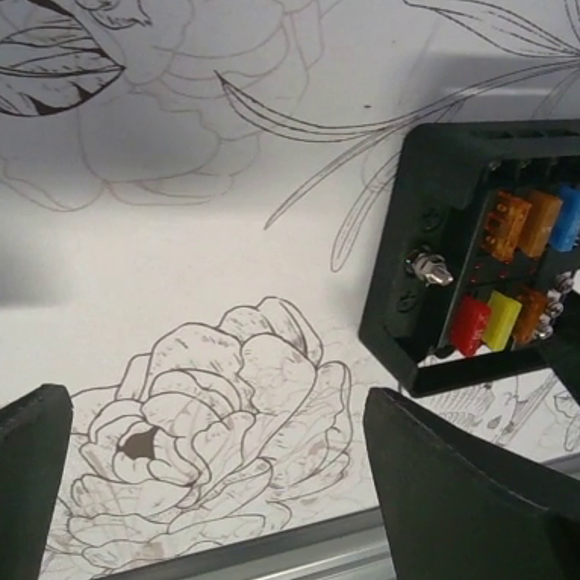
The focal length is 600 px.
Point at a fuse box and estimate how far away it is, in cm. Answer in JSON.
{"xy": [498, 203], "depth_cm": 17.6}
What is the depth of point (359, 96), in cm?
17.0
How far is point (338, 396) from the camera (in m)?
0.24
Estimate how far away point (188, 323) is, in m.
0.19
